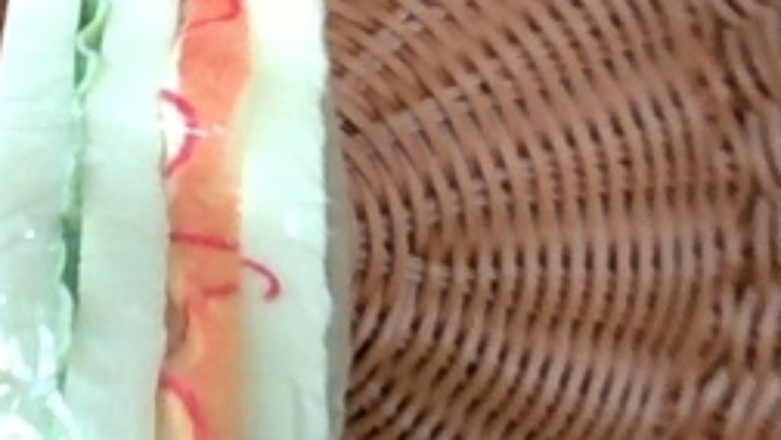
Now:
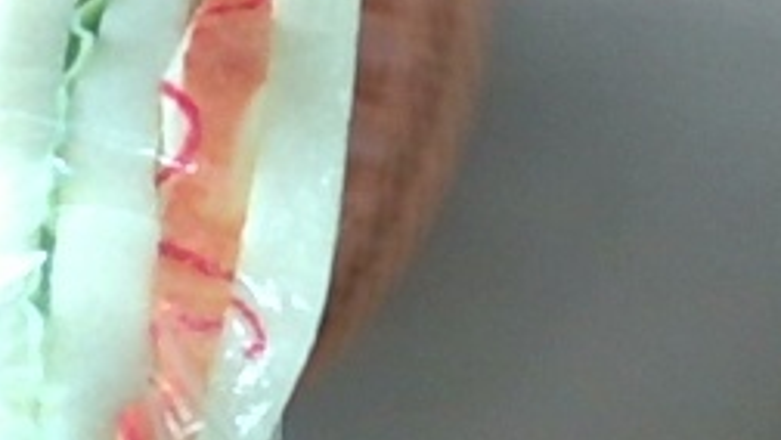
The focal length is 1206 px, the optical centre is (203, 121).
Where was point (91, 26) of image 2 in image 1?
moved
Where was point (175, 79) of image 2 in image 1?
moved
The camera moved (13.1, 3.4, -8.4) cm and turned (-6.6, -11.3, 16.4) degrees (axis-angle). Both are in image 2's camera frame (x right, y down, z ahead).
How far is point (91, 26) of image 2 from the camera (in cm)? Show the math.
Match in image 1: it moved, so can't triangulate
Depth by eye ≈ 14.9 cm
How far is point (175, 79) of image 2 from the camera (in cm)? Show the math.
Match in image 1: it moved, so can't triangulate
Depth by eye ≈ 14.5 cm
